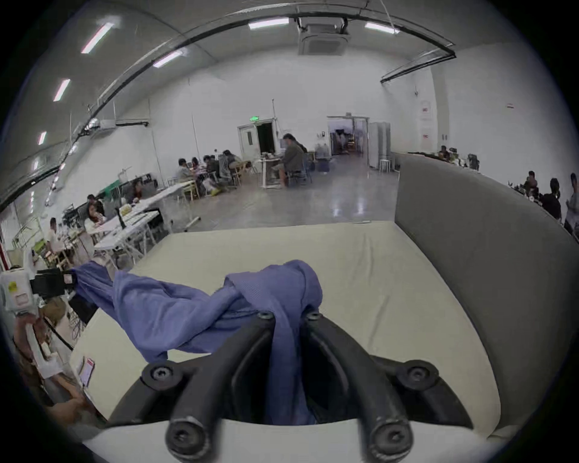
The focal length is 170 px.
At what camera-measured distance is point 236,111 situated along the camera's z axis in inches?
213.04

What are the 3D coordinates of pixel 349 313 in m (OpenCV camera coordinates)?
(0.225, 0.303, 0.567)

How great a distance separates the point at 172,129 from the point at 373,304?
880.0 centimetres

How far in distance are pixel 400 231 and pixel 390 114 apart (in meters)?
7.158

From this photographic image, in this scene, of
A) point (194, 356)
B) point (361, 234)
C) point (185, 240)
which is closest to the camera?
point (194, 356)

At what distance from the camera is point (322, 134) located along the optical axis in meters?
5.849

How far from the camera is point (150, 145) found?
5737 mm

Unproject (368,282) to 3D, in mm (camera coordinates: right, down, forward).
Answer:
(346, 224, 681)

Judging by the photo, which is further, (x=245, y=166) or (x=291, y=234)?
(x=245, y=166)

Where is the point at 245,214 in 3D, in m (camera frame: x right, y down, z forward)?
(-0.789, -0.313, 2.987)

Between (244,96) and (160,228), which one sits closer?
(160,228)

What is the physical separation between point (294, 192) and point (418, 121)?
672.2 cm

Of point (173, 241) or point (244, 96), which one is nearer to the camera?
point (173, 241)

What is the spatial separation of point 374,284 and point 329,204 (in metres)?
2.522

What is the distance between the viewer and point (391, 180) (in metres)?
4.334

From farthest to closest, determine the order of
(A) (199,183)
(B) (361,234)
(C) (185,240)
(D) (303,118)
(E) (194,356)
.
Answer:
1. (D) (303,118)
2. (A) (199,183)
3. (C) (185,240)
4. (B) (361,234)
5. (E) (194,356)

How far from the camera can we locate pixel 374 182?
13.790 feet

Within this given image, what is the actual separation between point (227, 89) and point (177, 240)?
271.11 inches

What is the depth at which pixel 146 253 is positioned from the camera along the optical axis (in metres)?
1.136

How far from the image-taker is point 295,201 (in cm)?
330.7

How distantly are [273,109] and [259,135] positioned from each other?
1.171m

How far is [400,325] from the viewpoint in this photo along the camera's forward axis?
0.468 m

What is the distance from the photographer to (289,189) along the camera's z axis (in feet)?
13.599
